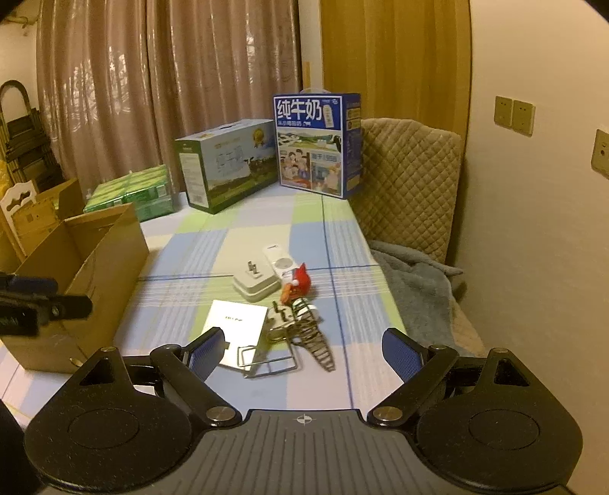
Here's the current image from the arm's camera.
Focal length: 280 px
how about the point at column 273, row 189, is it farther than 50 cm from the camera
yep

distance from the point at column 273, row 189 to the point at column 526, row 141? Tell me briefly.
About 74.7 cm.

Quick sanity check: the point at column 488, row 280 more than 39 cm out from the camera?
yep

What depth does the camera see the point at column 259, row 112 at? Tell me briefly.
Maybe 141.6 cm.

